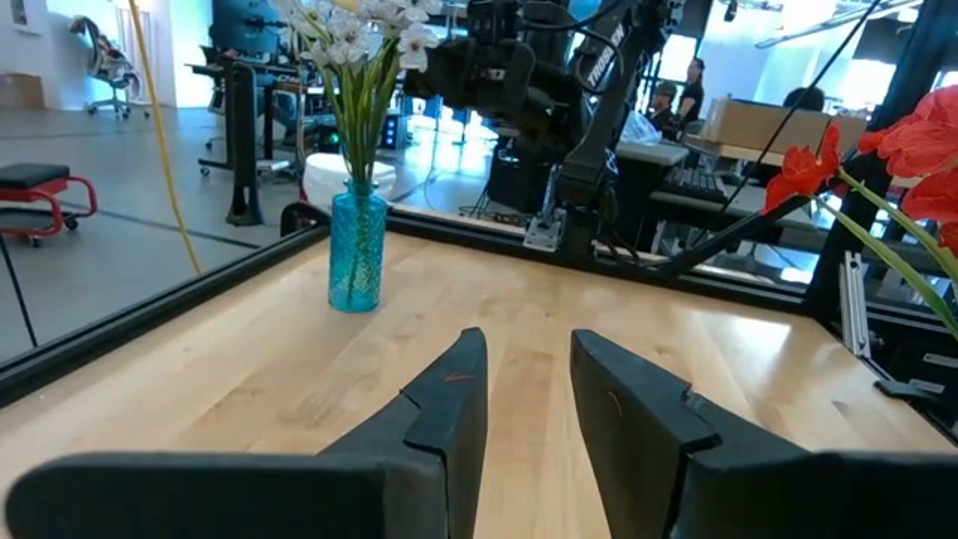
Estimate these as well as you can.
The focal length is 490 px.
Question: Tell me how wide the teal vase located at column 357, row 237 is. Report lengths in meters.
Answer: 0.053 meters

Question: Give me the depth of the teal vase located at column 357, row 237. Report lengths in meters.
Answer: 0.501 meters

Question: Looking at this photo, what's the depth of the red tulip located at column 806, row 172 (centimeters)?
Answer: 21.3 centimeters

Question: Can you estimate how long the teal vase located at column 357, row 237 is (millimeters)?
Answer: 126 millimeters

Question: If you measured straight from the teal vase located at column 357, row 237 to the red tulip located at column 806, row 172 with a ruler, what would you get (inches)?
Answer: 15.6 inches

